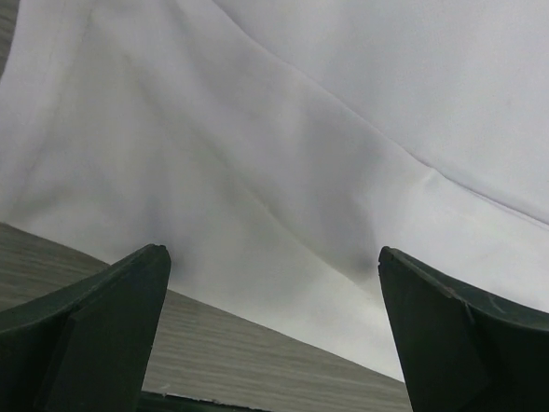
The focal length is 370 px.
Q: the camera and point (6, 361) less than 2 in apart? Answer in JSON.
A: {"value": false}
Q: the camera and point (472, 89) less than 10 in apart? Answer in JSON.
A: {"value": true}
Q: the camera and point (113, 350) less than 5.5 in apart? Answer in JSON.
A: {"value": true}
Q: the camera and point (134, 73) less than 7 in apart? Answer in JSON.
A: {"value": true}
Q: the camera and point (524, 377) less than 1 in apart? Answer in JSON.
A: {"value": false}
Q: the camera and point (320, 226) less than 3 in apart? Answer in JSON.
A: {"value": false}
